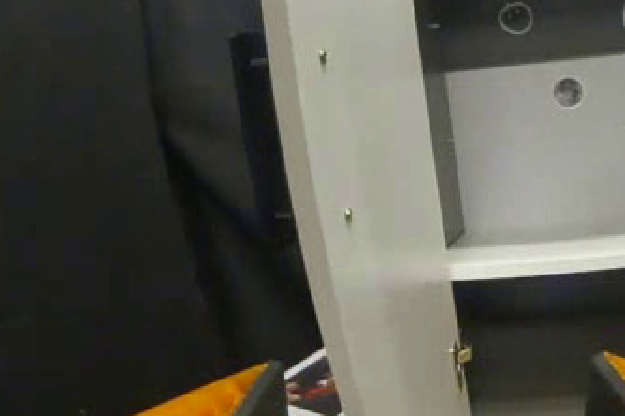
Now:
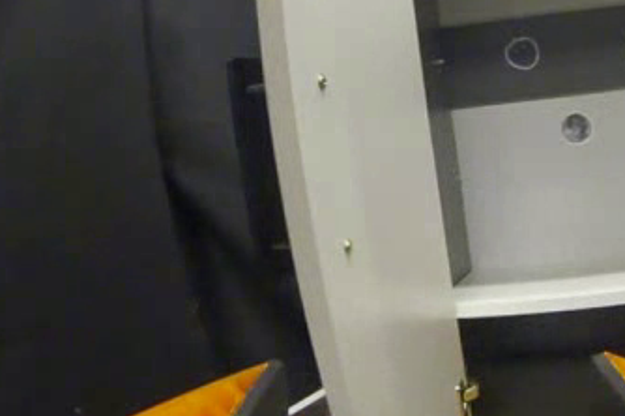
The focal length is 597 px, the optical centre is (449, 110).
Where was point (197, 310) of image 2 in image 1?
[195, 271]
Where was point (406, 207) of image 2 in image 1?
[403, 173]
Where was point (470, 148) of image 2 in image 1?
[464, 112]
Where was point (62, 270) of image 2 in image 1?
[62, 239]
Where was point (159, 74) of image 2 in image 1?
[155, 41]
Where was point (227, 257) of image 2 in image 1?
[224, 222]
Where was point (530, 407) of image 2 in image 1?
[523, 369]
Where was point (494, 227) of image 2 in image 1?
[488, 190]
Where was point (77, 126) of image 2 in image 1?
[74, 95]
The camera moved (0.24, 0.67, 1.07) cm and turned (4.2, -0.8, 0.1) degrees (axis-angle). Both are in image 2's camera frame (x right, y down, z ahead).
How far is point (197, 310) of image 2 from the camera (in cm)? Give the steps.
In image 1: (195, 271)
Lens distortion: too large to triangulate
Estimated depth ≈ 94.3 cm
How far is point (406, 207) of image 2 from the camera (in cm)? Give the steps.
In image 1: (403, 173)
Lens distortion: too large to triangulate
Estimated depth ≈ 40.0 cm
